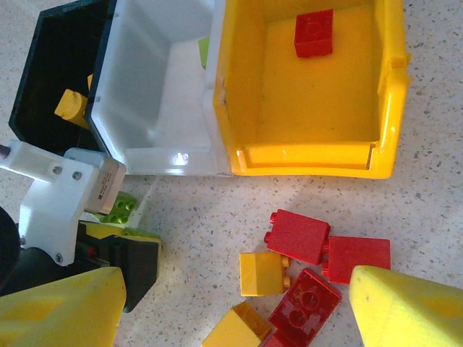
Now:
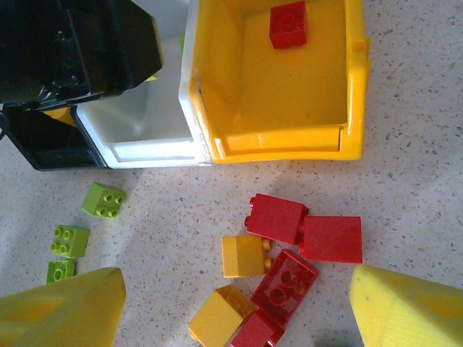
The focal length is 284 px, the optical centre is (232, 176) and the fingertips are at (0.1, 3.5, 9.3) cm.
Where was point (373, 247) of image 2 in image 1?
[398, 270]
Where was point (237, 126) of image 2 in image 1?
[257, 137]
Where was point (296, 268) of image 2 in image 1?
[318, 289]
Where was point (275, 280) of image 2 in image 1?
[296, 300]
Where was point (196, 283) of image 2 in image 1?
[208, 298]
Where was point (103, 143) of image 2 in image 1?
[116, 148]
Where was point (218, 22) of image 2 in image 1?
[242, 29]
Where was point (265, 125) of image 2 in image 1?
[286, 137]
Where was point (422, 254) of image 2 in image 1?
[451, 281]
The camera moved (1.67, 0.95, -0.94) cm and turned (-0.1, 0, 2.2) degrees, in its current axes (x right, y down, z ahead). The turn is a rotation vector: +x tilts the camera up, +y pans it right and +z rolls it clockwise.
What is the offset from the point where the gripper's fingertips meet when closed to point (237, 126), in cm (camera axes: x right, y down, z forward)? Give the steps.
In image 1: (257, 137)
Lens distortion: small
Without the rotation = (257, 137) rotated by (0.1, 0, -2.2) degrees = (255, 136)
Disparity in x = 255 - 237 = 18 px
Pixels from centre = 255 - 232 = 23 px
Depth = (focal length · move right - pixels from centre · move ahead) / disparity = (284 · 1.67 - 23 · (-0.94)) / 18 = (474.28 - (-21.62)) / 18 = 495.9 / 18 = 27.5 cm
Right of the camera = (x - centre x) · depth / focal length = (237 - 232) · 27.5 / 284 = 0.5 cm
Down from the camera = (y - centre y) · depth / focal length = (126 - 176) · 27.5 / 284 = -4.8 cm
Offset = (right, down, depth) - fingertips = (0.5, -4.8, 27.5) - (0.1, 3.5, 9.3) = (0.4, -8.3, 18.2) cm
Would closing now pinch that exact spot? no
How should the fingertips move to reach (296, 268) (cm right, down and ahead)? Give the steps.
In image 1: (318, 289)
Lens distortion: small
Without the rotation = (318, 289) rotated by (0.1, 0, -2.2) degrees = (322, 285)
Disparity in x = 322 - 296 = 26 px
Pixels from centre = 322 - 232 = 90 px
Depth = (focal length · move right - pixels from centre · move ahead) / disparity = (284 · 1.67 - 90 · (-0.94)) / 26 = (474.28 - (-84.6)) / 26 = 558.88 / 26 = 21.5 cm
Right of the camera = (x - centre x) · depth / focal length = (296 - 232) · 21.5 / 284 = 4.8 cm
Down from the camera = (y - centre y) · depth / focal length = (268 - 176) · 21.5 / 284 = 7.0 cm
Offset = (right, down, depth) - fingertips = (4.8, 7.0, 21.5) - (0.1, 3.5, 9.3) = (4.7, 3.5, 12.2) cm
Would closing now pinch that exact spot? no
